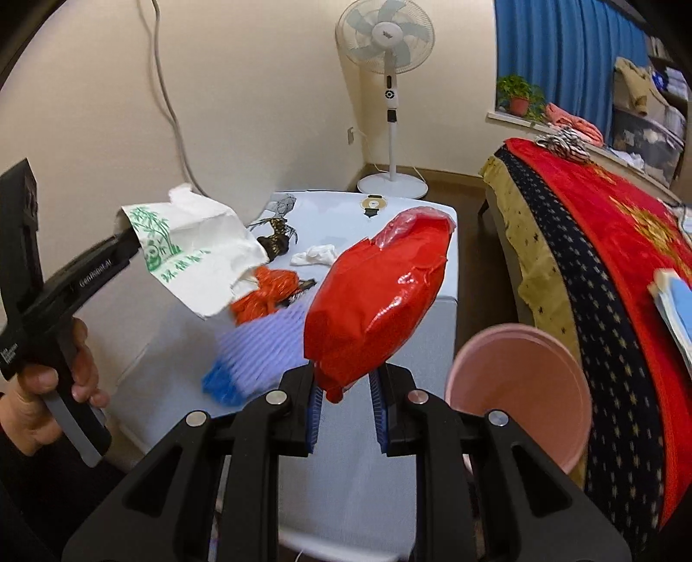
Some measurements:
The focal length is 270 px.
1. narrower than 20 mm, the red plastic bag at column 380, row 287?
no
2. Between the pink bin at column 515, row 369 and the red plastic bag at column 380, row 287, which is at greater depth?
pink bin
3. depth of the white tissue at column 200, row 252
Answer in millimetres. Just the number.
168
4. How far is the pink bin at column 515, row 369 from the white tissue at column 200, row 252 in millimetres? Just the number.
481
